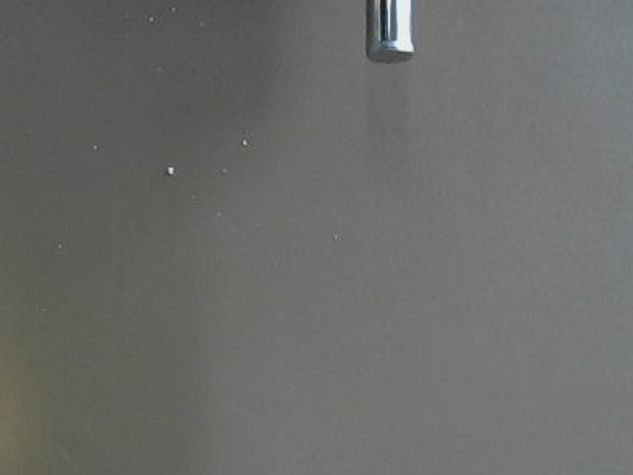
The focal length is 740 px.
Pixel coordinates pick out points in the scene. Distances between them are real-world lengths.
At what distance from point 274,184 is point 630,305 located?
0.18 meters

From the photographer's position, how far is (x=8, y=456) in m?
0.36

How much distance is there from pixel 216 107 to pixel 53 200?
0.293 ft

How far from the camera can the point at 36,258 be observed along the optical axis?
35.6 cm

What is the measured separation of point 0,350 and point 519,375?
248 millimetres

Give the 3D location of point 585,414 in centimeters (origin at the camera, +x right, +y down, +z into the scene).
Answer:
(12.7, 8.4, 35.2)

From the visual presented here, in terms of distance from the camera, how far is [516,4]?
0.34 meters

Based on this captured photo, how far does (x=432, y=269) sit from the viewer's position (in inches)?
13.81

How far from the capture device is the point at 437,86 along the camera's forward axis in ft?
1.14

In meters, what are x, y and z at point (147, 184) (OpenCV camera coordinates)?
(-0.080, -0.025, 0.353)

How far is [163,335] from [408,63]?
17.3 cm

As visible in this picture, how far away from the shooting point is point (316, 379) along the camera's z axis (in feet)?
1.16

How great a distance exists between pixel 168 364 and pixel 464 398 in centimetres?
14.2

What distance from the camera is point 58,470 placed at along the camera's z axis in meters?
0.36

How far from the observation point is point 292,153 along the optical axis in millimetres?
350

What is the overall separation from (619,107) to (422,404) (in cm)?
16.7

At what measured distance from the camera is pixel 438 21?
345 mm

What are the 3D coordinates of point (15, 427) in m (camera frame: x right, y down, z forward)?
(-0.145, 0.092, 0.361)
